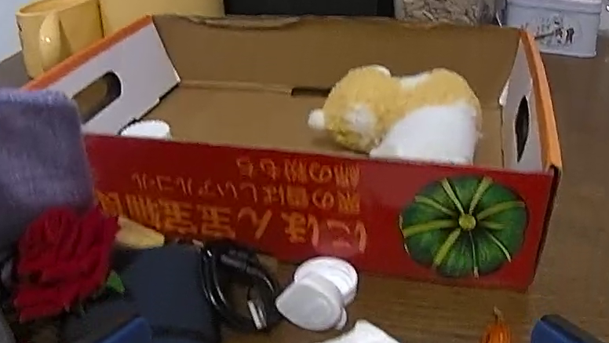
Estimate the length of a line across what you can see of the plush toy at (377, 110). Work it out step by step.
Real size ≈ 10.5 cm
Opposite edges: (322, 107), (480, 118)
Size in pixels = √((480 − 322)² + (118 − 107)²) = 158 px
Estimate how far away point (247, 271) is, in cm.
27.3
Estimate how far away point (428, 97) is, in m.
0.353
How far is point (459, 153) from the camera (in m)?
0.322
